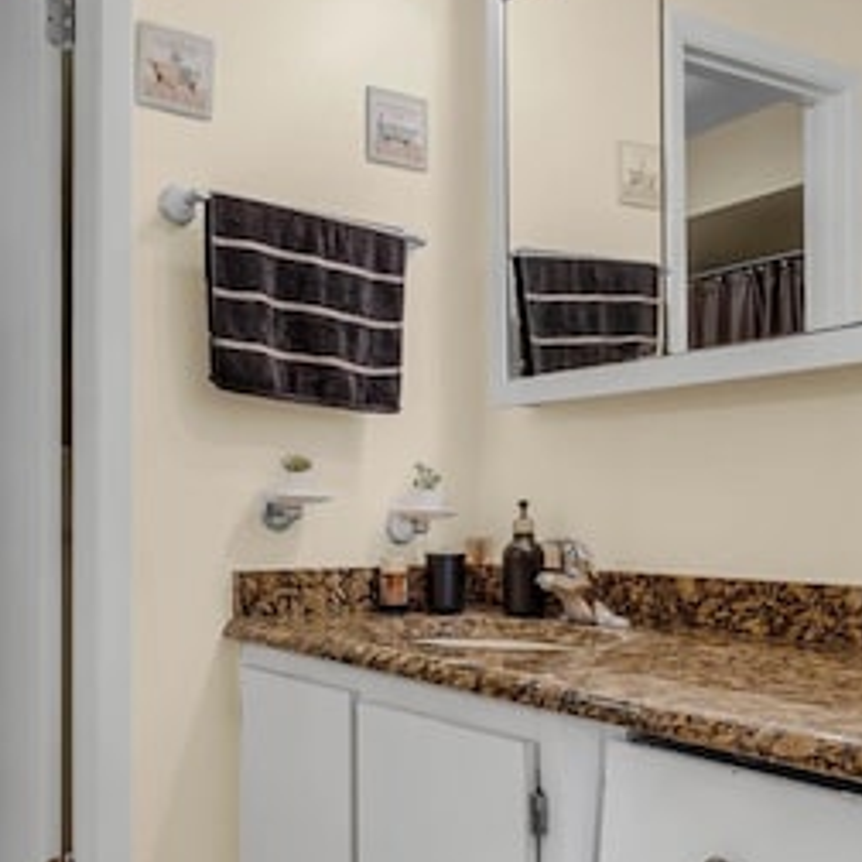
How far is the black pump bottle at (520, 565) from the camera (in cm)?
190.3
